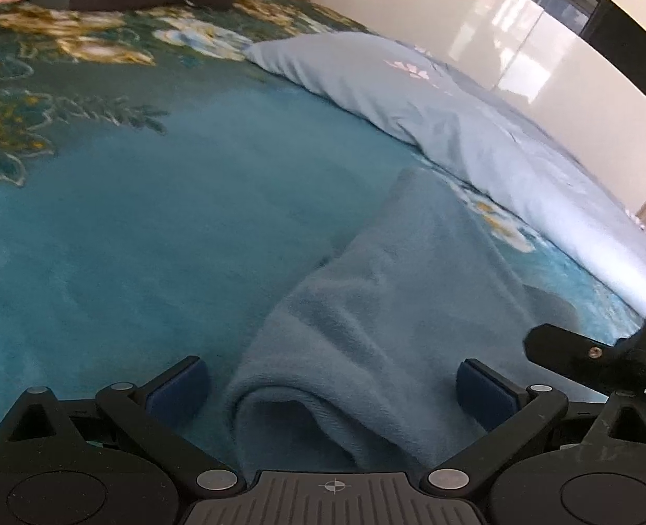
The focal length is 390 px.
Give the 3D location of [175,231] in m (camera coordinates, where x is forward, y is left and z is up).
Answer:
(0.194, 0.077, 0.016)

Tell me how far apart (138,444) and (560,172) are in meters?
0.76

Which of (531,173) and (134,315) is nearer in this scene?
(134,315)

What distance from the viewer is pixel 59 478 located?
0.05 metres

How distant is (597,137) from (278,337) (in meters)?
2.05

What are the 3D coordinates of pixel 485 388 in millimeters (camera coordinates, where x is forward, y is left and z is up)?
(115, -53, -41)

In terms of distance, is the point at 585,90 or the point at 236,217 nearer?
the point at 236,217

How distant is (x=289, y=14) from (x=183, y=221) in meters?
1.00

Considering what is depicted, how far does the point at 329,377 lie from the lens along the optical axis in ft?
0.35

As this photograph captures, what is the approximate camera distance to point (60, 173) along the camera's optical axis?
184 millimetres

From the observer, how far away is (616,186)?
5.148ft

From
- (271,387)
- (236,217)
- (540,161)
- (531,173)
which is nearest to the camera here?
(271,387)

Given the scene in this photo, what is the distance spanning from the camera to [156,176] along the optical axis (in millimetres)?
220

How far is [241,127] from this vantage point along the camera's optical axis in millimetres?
321

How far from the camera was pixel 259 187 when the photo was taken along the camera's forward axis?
261mm

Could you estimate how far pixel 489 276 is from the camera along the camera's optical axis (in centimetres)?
19.8

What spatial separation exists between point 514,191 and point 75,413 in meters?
0.50

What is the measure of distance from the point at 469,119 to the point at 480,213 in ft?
0.43

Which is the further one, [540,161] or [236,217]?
[540,161]

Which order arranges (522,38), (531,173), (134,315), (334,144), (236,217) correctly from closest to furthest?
(134,315), (236,217), (334,144), (531,173), (522,38)

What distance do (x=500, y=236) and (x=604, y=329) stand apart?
0.542ft

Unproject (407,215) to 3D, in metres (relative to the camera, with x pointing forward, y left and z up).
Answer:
(0.177, -0.039, 0.022)

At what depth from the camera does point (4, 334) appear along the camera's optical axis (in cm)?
11.0
